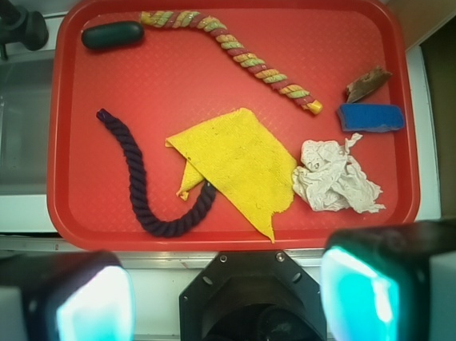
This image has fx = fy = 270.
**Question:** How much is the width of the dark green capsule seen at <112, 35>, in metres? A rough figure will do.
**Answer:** around 0.03 m

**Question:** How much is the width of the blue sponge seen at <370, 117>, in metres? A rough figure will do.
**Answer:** around 0.03 m

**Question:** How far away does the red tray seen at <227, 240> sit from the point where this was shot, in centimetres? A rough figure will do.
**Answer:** around 28 cm

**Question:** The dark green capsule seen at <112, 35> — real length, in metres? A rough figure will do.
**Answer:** around 0.07 m

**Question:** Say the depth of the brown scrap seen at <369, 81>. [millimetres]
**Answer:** around 280 mm

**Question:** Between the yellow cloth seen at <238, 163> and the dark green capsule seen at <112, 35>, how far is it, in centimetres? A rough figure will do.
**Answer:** around 20 cm

